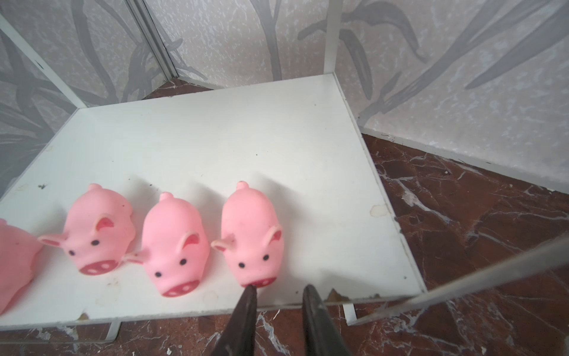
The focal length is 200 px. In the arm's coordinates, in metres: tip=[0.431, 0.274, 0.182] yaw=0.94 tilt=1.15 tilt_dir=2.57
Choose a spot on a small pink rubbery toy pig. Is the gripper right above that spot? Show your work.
Small pink rubbery toy pig: pixel (252, 244)
Spot straight below the gripper: (276, 297)
Error right in the image ≈ -0.008 m
Error up in the image ≈ 0.015 m
Image right, in the arm's axes = (cos(yaw), sin(yaw)) = (cos(0.94), sin(0.94)) = (0.590, 0.808)
Image up, in the arm's axes = (-sin(yaw), cos(yaw)) = (-0.808, 0.590)
Move = error right × image right + error up × image up = -0.008 × (0.590, 0.808) + 0.015 × (-0.808, 0.590) = (-0.017, 0.002) m
Goal = tip + move = (0.431, 0.274) + (-0.017, 0.002) = (0.414, 0.276) m
Length of the move = √((-0.017)² + 0.002²) = 0.017 m
Lined up (within 0.02 m)? 0.017 < 0.02, so yes
